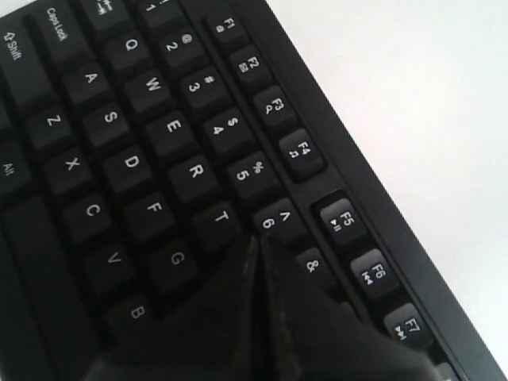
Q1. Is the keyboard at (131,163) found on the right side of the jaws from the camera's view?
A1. No

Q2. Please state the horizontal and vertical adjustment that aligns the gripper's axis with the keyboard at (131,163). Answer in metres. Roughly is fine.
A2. You'd move 0.04 m left and 0.03 m up.

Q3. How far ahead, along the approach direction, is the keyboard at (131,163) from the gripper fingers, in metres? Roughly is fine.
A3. 0.03 m or so.

